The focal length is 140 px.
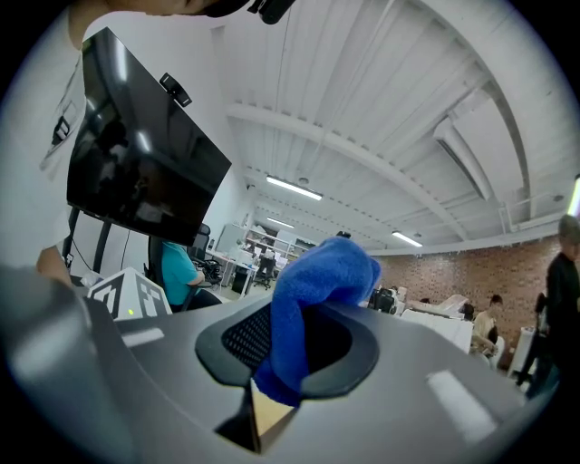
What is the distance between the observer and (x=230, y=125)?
2011 millimetres

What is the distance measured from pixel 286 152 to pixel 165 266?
249.8cm

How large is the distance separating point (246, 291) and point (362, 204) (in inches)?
138.34

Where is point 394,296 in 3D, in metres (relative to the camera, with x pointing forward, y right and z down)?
(2.590, 2.486, 1.629)

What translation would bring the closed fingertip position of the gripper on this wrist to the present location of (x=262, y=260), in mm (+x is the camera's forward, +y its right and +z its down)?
(4230, -907, 992)

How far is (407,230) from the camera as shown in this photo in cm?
331.7

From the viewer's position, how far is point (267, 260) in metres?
4.33

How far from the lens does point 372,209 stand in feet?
10.32

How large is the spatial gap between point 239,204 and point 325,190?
2.46 m

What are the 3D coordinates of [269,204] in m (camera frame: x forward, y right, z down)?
(4.415, -0.683, -0.798)

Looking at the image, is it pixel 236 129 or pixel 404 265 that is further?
pixel 404 265

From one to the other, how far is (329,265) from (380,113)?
2000 mm

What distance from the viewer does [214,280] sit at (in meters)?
1.75

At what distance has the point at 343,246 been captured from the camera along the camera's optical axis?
0.09 meters

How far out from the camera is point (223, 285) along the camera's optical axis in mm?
2901

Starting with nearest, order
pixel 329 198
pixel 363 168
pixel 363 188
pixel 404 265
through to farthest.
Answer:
pixel 363 168 → pixel 363 188 → pixel 329 198 → pixel 404 265

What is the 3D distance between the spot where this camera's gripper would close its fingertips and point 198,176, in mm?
1005

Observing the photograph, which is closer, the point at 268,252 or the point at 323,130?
the point at 323,130

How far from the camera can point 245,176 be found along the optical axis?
11.282 ft

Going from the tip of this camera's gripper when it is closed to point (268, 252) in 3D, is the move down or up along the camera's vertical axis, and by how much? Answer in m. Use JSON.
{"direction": "down", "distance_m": 0.741}

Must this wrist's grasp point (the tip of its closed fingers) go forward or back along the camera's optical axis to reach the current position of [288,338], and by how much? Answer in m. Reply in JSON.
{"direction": "back", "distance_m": 0.038}

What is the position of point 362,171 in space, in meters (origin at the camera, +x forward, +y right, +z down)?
(2.170, 1.277, -1.015)

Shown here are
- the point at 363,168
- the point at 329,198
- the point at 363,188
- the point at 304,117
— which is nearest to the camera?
the point at 304,117

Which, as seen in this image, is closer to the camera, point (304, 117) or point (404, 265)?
point (304, 117)

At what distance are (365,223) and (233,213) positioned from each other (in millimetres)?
3909

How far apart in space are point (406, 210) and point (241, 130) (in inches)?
151.60

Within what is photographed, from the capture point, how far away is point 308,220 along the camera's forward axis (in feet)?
15.36
